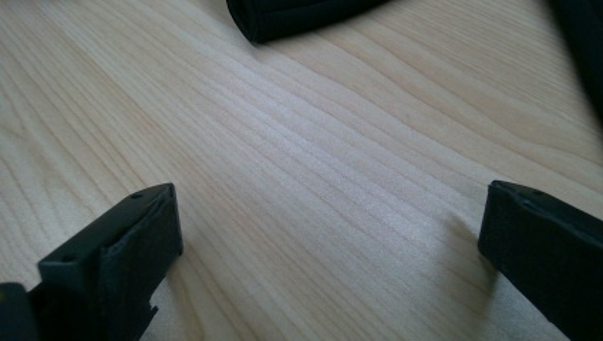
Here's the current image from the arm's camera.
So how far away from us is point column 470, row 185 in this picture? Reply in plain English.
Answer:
Its depth is about 10.6cm.
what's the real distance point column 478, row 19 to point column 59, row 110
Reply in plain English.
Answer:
Roughly 18.7cm in a straight line.
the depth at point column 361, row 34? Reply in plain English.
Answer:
I'd estimate 14.0cm.
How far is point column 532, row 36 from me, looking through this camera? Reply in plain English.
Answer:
The depth is 14.0cm.
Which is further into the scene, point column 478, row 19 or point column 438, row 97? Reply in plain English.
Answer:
I'd go with point column 478, row 19.
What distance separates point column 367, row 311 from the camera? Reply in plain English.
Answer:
It's about 8.8cm away.
